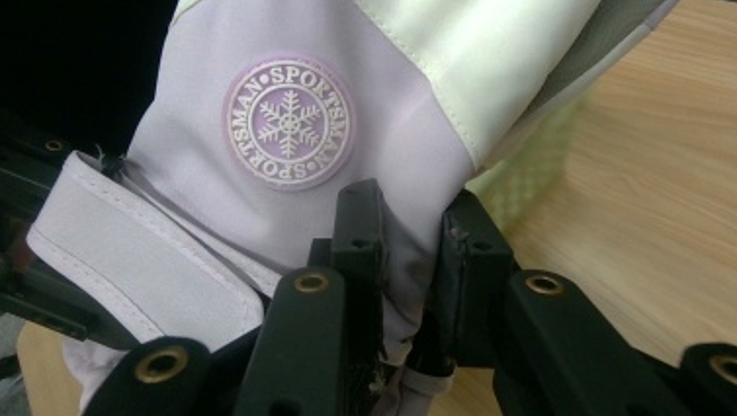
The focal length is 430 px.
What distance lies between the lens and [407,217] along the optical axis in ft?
0.31

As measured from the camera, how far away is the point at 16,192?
13.8 centimetres

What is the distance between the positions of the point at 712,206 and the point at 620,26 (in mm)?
220

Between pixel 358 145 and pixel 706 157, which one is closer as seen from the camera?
pixel 358 145

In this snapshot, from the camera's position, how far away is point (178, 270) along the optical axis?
9.7cm

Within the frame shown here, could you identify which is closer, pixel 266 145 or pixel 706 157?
pixel 266 145

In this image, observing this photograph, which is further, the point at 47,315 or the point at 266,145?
the point at 47,315

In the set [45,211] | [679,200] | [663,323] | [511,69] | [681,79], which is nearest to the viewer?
[511,69]

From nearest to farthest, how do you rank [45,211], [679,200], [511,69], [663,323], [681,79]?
[511,69], [45,211], [663,323], [679,200], [681,79]

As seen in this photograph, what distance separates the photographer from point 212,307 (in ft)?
0.31

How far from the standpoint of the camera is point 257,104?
3.55 inches

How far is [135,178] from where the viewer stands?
108 mm

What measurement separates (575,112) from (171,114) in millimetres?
302

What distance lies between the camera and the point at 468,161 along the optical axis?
89 mm

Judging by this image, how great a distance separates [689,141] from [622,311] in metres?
0.13

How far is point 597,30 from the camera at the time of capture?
0.323ft

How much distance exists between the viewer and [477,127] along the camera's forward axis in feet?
0.29

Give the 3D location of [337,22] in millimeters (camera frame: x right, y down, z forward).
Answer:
(-6, -38, 86)

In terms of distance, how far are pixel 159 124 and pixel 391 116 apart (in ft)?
0.19

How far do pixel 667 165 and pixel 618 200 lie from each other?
0.04 metres

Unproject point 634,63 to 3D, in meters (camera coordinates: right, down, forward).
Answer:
(0.205, -0.112, 0.326)

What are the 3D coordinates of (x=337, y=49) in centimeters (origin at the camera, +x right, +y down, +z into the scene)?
(-0.6, -3.3, 8.7)

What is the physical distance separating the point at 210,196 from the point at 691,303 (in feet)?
0.85
